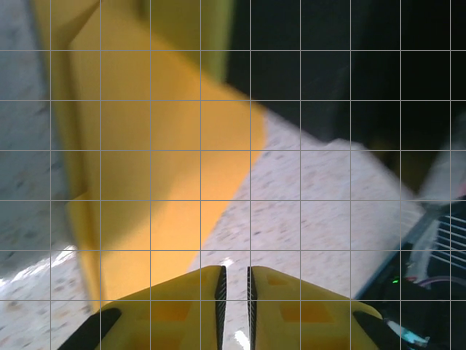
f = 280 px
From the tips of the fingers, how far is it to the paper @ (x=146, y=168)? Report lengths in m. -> 0.054 meters
